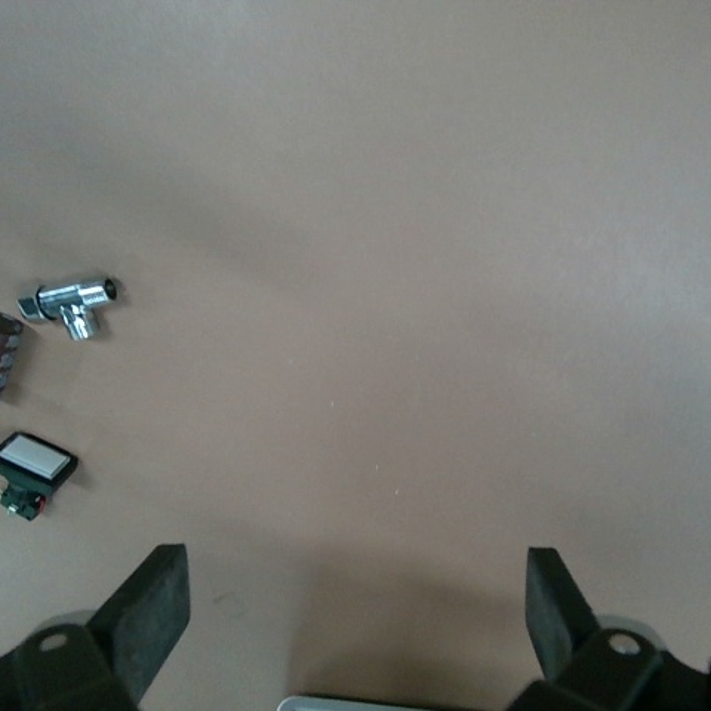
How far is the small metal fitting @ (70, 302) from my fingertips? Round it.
31 cm
